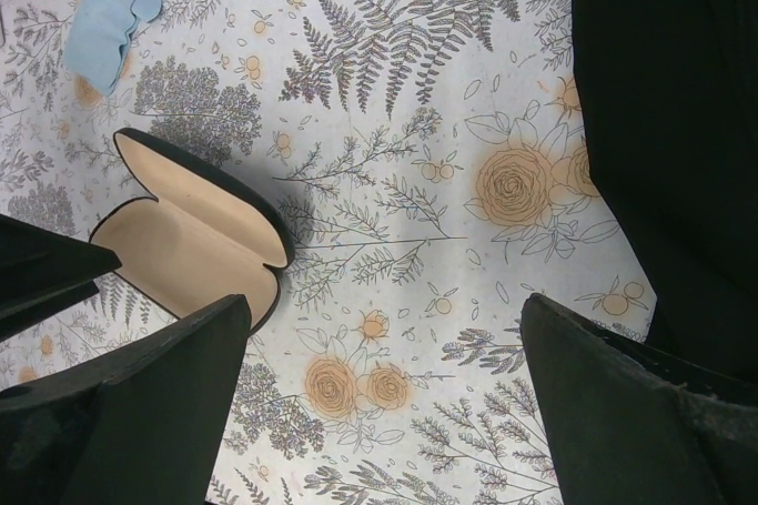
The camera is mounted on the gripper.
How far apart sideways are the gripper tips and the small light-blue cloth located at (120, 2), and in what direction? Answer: Left: 20.9 cm.
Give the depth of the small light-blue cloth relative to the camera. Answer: 37.5 cm.
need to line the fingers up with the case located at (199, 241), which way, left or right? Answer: Left.
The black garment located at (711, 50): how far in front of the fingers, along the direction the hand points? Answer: 11.0 cm.
